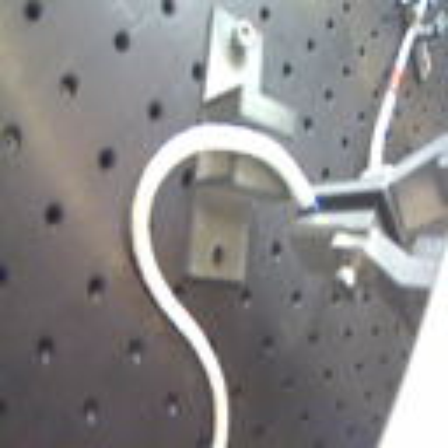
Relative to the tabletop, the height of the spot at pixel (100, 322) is 0.0cm.
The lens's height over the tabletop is 12.7cm.
